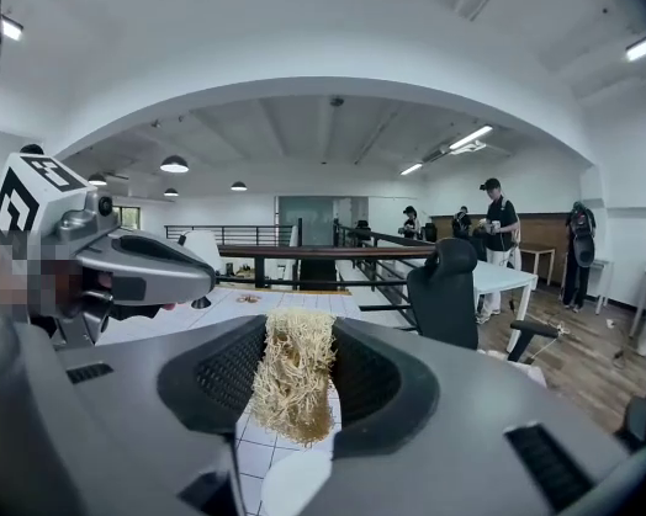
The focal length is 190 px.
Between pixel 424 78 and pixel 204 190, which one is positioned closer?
pixel 424 78

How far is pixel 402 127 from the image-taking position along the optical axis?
3492 mm

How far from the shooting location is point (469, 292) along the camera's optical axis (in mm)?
861

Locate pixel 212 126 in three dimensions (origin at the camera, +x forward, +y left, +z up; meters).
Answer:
(3.178, 2.513, 3.001)

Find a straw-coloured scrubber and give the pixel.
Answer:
(294, 381)

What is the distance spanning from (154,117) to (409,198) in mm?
6320

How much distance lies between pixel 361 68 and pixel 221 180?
538.8 centimetres

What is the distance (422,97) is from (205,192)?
5973mm

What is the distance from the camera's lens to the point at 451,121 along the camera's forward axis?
2941 mm

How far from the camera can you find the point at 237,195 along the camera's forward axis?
5.022 m

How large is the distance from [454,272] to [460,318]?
0.238m

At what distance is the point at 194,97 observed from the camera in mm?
886

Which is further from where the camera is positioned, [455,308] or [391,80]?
[391,80]

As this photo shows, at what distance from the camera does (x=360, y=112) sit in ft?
10.125

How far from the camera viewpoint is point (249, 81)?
2.816ft

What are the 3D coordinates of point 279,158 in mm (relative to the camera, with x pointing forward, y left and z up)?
(4904, 1264, 2945)

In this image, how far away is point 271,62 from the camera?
2.718 ft

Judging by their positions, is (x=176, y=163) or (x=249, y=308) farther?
(x=176, y=163)
